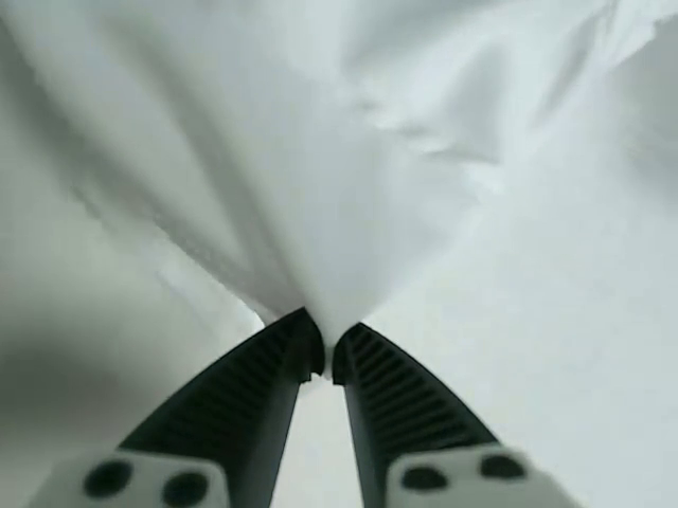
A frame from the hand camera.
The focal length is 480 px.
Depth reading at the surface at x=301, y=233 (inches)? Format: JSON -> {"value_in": 6.1}
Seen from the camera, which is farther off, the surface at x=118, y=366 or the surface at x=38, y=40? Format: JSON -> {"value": "surface at x=118, y=366"}
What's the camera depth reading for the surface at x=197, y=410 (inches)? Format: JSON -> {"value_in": 3.6}
